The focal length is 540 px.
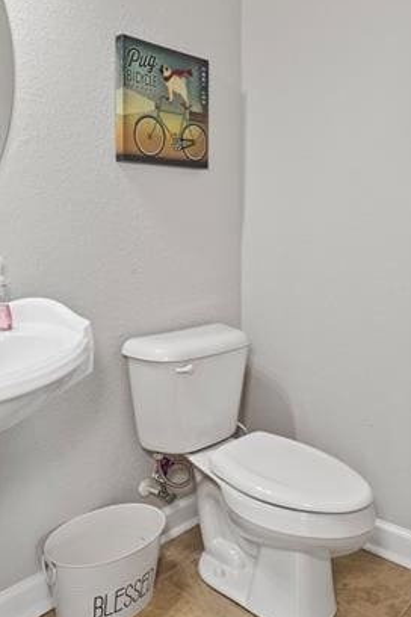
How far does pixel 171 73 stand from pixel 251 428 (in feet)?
4.44

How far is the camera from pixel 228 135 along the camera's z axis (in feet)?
6.51

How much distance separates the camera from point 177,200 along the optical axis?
181 centimetres

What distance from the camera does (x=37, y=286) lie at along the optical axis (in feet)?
4.75

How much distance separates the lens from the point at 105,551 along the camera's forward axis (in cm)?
167

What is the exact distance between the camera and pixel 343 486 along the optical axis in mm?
1476

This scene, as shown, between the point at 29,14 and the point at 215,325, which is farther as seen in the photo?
the point at 215,325

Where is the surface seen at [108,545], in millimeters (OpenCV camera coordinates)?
(-285, 673, 1686)

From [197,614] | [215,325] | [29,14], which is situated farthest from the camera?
[215,325]

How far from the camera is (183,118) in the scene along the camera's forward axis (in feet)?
5.77

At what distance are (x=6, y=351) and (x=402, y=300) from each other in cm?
117

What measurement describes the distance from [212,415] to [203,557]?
1.37 ft

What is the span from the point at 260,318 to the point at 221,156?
24.7 inches

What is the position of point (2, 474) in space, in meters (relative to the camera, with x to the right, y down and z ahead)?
(-0.52, 0.41, 1.45)

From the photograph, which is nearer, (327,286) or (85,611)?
(85,611)

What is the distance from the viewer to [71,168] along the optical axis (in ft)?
4.84

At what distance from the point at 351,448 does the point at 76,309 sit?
1.03 meters

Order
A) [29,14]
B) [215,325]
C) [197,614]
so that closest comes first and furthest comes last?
1. [29,14]
2. [197,614]
3. [215,325]

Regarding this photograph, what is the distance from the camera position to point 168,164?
5.70 feet

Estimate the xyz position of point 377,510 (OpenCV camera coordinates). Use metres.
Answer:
(0.56, 0.64, 1.89)

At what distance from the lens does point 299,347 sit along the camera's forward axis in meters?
1.99

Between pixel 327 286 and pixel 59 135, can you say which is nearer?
pixel 59 135

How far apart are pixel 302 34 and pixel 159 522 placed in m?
1.65
